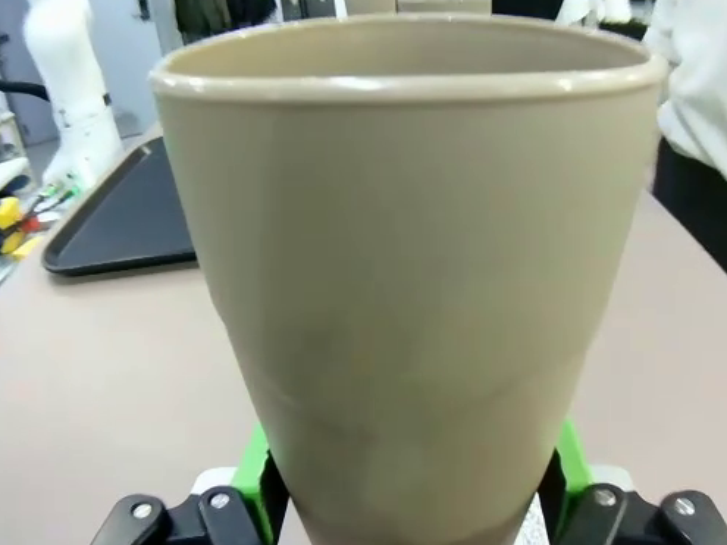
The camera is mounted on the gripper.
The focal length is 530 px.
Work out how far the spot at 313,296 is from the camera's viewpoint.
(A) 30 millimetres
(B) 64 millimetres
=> (B) 64 millimetres
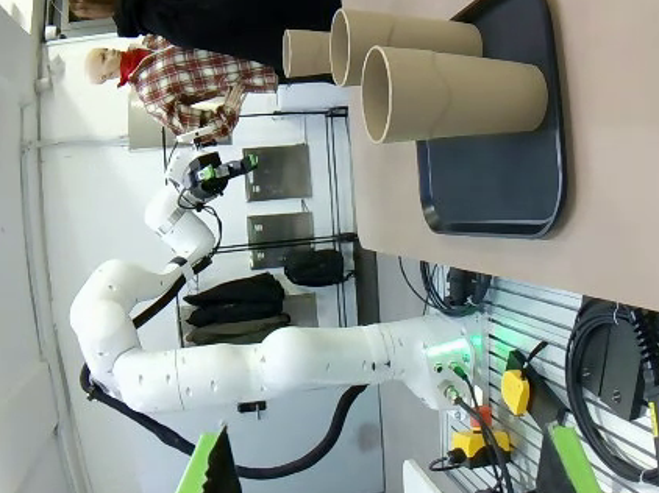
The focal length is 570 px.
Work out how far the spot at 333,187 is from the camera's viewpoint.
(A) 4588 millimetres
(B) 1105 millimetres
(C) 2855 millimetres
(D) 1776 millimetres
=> (A) 4588 millimetres
